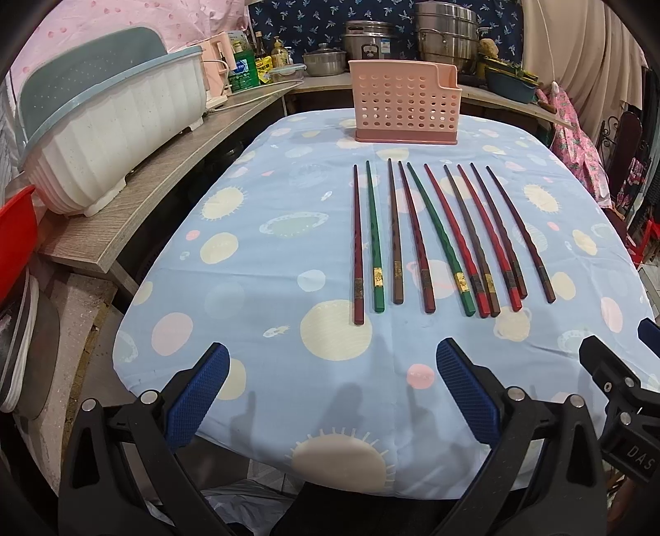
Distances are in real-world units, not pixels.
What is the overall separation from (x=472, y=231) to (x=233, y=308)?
0.243 metres

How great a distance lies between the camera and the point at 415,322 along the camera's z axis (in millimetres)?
182

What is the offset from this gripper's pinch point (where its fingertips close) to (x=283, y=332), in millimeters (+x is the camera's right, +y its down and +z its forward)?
(-36, 15, 59)

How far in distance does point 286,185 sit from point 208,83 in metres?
0.588

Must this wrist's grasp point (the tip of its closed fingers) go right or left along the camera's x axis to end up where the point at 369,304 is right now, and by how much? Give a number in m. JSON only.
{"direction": "right", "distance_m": 0.031}

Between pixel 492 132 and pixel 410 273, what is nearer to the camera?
pixel 410 273

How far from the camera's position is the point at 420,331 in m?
0.176

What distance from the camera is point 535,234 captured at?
0.221 m

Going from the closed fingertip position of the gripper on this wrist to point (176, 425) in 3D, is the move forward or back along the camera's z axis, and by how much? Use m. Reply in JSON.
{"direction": "back", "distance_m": 0.073}

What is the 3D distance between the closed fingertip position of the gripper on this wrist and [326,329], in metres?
0.058

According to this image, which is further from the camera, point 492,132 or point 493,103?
point 493,103

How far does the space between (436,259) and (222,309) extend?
0.648 ft

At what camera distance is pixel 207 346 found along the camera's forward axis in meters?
0.186

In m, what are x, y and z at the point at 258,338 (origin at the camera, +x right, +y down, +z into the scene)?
(-0.056, 0.055, 0.187)

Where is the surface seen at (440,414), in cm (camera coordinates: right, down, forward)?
(7.2, 9.6, 13.4)

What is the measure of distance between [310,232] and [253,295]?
0.088 metres

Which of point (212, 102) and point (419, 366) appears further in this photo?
point (212, 102)

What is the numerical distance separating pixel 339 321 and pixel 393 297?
1.82 inches

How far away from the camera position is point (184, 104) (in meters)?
0.347

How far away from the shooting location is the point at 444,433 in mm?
125

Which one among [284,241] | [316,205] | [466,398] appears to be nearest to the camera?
[466,398]

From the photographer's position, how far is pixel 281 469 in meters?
0.129

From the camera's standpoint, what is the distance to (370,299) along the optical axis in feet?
0.656

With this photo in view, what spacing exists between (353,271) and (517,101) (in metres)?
1.022

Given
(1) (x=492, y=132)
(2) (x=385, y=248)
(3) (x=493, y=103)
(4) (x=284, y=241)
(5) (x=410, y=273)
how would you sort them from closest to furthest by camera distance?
(5) (x=410, y=273)
(2) (x=385, y=248)
(4) (x=284, y=241)
(1) (x=492, y=132)
(3) (x=493, y=103)

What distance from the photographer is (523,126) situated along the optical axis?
2.213 feet

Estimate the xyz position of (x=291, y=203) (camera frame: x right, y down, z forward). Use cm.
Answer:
(-4.8, -7.8, 29.6)
